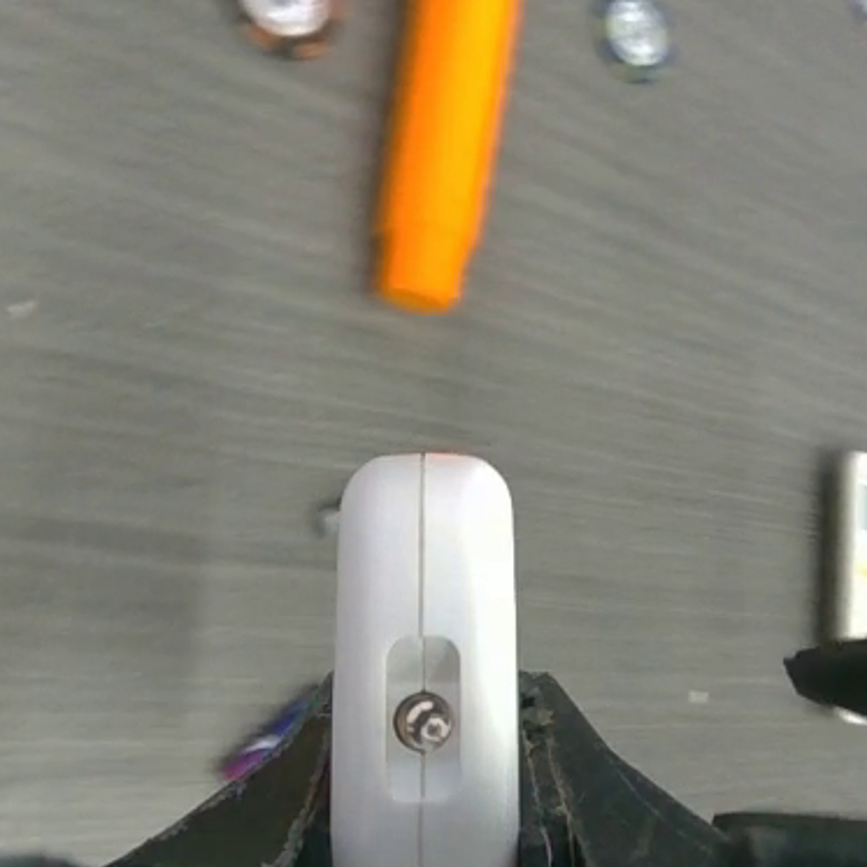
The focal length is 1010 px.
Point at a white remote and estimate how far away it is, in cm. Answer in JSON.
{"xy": [421, 684], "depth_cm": 8.9}
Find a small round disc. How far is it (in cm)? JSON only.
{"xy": [642, 56], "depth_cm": 41.9}
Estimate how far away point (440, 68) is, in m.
0.321
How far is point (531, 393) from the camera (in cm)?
37.9
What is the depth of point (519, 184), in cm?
37.7
